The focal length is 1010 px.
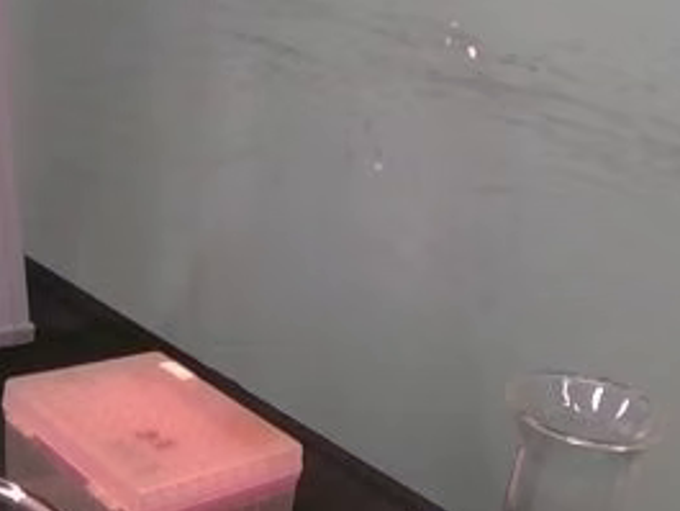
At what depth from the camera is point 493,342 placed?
80.6 cm

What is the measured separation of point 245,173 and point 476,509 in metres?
0.405

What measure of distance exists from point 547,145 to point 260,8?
354 mm

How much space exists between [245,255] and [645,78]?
0.478 metres

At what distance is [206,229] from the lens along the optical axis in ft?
3.547

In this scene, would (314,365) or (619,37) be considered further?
(314,365)

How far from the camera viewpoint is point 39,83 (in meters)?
1.307

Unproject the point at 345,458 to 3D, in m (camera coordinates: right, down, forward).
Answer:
(0.003, 0.109, 0.539)

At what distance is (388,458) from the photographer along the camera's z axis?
0.913m

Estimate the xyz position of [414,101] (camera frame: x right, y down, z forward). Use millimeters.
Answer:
(62, -125, 842)

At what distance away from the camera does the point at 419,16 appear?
2.724 ft

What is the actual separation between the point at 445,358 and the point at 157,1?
51.4cm

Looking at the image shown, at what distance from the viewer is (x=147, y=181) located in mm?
1150

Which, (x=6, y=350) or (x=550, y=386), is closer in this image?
(x=550, y=386)

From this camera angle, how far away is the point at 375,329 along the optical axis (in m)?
0.905

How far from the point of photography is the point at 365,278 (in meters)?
0.909

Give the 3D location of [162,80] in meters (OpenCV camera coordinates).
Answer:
(-0.187, -0.184, 1.106)

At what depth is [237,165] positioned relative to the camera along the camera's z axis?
1026mm

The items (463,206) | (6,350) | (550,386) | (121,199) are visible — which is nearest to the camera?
(550,386)

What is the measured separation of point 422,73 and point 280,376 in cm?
34.8

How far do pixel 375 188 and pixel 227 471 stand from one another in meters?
0.506

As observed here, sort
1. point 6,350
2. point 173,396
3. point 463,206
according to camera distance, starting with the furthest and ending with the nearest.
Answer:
1. point 463,206
2. point 6,350
3. point 173,396

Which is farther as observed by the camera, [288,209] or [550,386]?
[288,209]
